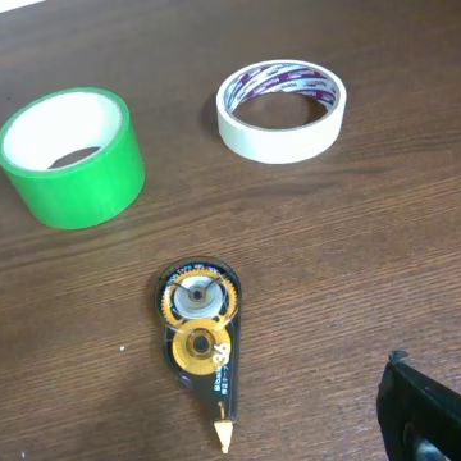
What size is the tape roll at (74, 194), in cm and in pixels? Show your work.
True size ≈ 9.7 cm
Opposite edges: (39, 99), (115, 214)
Size in the image = √((115 - 39)² + (214 - 99)²) = 138 px
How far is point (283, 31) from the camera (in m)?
0.396
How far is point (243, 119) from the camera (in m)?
0.325
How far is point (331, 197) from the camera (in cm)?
26.5
